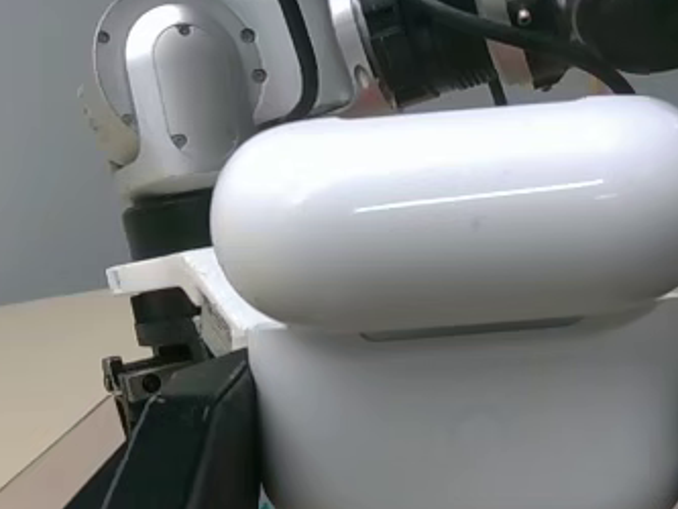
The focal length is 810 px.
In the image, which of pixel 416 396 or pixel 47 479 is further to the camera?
pixel 47 479

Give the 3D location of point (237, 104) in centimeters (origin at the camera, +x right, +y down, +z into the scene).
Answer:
(-3.3, -4.9, 27.6)

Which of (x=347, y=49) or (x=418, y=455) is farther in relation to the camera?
(x=347, y=49)

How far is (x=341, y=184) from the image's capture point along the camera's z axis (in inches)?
2.95

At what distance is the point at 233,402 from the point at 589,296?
38mm

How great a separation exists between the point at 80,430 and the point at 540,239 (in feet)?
1.432

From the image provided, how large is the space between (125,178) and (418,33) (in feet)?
0.368

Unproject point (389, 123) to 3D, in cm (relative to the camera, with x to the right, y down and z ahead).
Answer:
(0.5, -1.3, 8.0)

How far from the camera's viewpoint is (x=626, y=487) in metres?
0.083

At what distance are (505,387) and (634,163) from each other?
0.027 metres

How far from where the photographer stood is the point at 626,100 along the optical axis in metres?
0.078

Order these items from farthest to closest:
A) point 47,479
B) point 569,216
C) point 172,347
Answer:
1. point 47,479
2. point 172,347
3. point 569,216

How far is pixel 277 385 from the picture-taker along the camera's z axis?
3.49 inches

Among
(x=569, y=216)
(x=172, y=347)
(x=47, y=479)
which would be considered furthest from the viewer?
(x=47, y=479)

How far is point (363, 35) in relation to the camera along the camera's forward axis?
29.0 centimetres

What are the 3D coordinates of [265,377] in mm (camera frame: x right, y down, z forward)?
(-8, 14, 90)

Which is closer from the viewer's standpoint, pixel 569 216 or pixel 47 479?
pixel 569 216

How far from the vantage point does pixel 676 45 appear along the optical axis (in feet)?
0.844

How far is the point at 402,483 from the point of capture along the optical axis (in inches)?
3.40

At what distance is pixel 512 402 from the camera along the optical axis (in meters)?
0.085

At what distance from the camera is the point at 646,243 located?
71 mm

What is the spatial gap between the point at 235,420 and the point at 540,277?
0.036 m
